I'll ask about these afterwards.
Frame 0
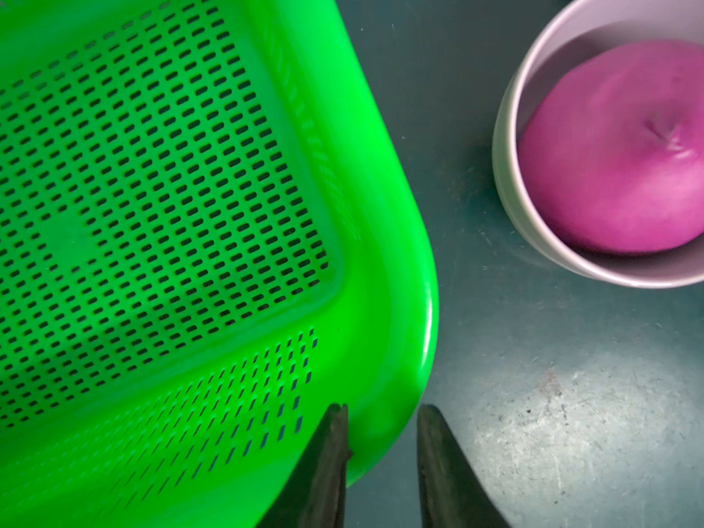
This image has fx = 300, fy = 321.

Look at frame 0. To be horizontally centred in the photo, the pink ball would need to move left.
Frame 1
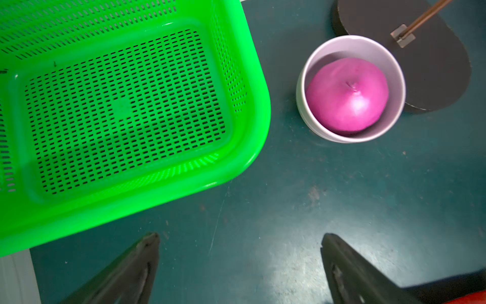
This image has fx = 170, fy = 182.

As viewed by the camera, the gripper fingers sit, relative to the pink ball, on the left.
